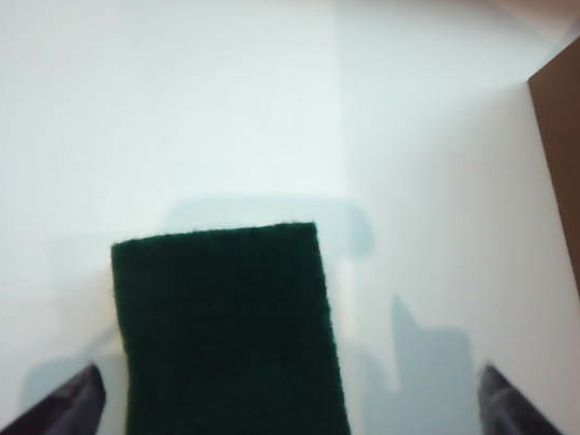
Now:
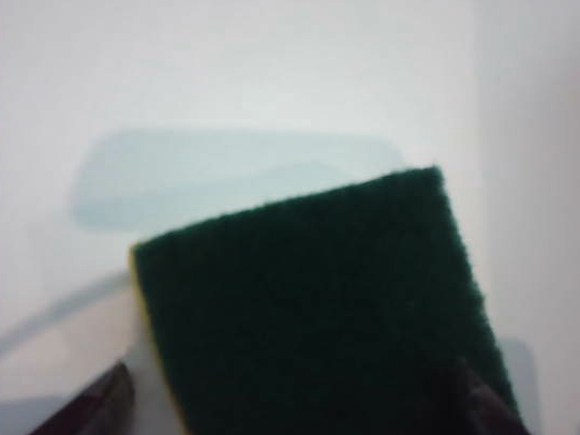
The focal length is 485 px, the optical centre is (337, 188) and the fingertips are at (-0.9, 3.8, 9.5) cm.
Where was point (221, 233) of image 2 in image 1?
[164, 244]
